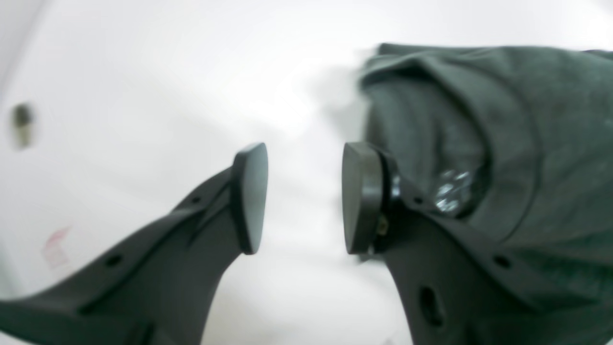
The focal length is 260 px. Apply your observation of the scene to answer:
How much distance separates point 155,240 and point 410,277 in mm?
74

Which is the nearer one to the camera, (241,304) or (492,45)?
(492,45)

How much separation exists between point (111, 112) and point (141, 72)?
0.066m

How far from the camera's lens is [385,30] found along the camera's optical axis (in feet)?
0.667

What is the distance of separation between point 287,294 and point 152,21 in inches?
12.37

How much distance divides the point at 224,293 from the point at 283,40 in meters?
0.249

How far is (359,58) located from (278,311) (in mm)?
236

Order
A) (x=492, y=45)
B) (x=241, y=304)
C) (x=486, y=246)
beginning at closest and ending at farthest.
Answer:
(x=486, y=246)
(x=492, y=45)
(x=241, y=304)

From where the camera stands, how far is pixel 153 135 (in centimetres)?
28.3

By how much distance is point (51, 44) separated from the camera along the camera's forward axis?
0.335m

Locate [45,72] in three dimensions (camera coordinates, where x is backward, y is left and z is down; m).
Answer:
(-0.341, 0.356, -0.137)

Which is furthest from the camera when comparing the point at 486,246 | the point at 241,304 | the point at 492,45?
the point at 241,304

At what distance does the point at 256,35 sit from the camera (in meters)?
0.237

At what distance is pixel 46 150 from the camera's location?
0.347 meters

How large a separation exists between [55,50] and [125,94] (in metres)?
0.148

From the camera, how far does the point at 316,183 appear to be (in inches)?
8.94

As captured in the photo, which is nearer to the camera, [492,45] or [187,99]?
[492,45]

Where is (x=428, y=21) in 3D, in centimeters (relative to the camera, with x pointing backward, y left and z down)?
(-19.4, -8.8, -11.5)

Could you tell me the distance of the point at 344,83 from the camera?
21.5 centimetres

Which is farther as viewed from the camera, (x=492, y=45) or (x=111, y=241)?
(x=111, y=241)

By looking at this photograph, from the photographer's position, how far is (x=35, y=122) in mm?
352

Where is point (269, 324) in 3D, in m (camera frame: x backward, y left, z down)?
(-0.249, 0.040, 0.143)

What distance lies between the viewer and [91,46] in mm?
309
